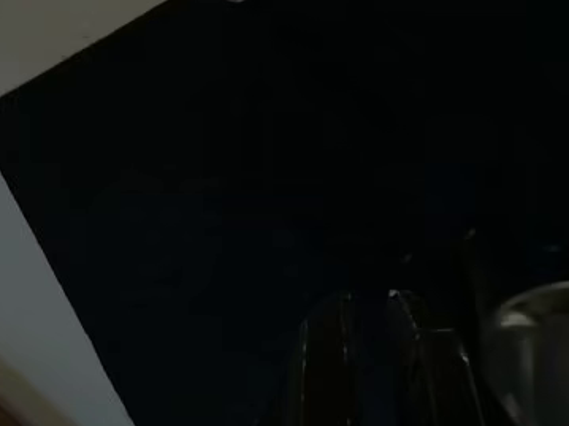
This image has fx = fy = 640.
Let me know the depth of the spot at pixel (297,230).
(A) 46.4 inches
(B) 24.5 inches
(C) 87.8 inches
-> (B) 24.5 inches
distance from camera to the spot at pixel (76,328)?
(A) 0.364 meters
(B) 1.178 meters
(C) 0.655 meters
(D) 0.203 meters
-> (C) 0.655 meters
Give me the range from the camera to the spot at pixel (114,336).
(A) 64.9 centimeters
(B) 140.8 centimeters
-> (A) 64.9 centimeters
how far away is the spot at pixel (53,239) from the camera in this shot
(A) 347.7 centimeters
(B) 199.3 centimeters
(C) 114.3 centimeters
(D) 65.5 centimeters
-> (D) 65.5 centimeters
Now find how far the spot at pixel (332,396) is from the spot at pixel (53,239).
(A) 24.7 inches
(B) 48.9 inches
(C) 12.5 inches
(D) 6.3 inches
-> (A) 24.7 inches
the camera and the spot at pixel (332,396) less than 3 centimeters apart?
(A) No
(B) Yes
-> (A) No
